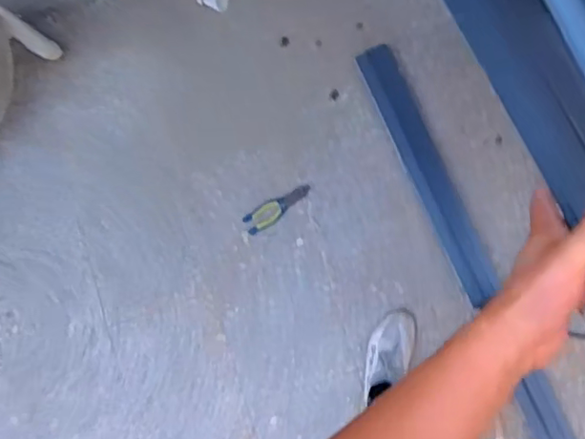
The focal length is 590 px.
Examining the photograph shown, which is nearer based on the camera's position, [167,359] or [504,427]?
[504,427]

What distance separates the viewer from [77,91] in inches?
65.56

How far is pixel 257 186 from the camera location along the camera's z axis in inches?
60.53

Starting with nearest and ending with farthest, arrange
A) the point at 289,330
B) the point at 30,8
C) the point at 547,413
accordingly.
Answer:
the point at 547,413
the point at 289,330
the point at 30,8

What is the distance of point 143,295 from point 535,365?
4.090 feet

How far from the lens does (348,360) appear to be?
142.5cm

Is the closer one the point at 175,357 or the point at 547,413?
the point at 547,413

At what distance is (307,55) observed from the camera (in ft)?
5.183

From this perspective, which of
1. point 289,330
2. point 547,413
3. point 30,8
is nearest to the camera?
point 547,413

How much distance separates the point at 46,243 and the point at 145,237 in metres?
0.267

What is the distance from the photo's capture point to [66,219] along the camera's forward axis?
1.615m

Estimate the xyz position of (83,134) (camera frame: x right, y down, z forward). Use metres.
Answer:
(-0.555, -0.222, 1.652)

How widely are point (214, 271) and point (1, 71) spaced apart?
2.549ft

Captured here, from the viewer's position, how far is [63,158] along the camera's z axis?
166.6 cm

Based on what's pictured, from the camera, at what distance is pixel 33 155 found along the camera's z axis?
168.3 centimetres

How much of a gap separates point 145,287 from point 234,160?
1.310 ft

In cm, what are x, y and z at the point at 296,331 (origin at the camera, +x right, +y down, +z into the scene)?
(1.3, 28.6, 146.6)

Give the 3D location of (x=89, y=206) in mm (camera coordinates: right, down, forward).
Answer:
(-533, -27, 1615)

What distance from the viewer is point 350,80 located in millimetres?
1540

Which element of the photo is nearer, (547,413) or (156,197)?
(547,413)

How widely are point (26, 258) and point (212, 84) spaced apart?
66.7 centimetres

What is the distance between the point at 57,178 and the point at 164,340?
0.536 meters

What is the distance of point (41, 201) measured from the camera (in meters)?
1.655
